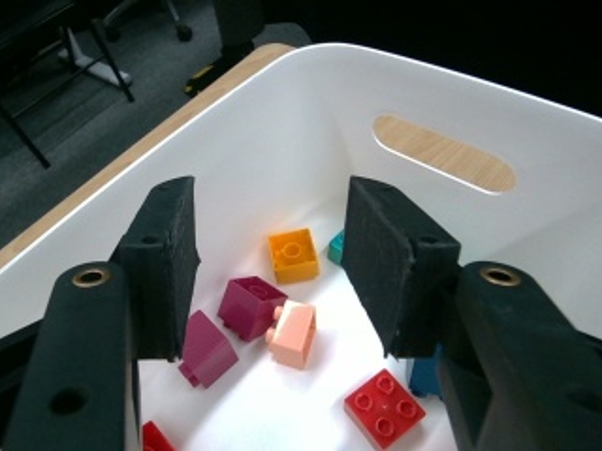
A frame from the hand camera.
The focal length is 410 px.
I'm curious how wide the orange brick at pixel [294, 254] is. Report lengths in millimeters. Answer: approximately 34 millimeters
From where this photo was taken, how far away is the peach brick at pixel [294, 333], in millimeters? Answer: approximately 248 millimeters
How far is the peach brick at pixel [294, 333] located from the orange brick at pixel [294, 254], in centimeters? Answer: approximately 7.0 centimeters
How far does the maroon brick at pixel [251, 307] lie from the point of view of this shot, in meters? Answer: approximately 0.267 meters
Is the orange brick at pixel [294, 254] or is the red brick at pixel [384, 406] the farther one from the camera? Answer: the orange brick
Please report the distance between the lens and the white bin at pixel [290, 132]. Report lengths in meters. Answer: approximately 0.263 meters
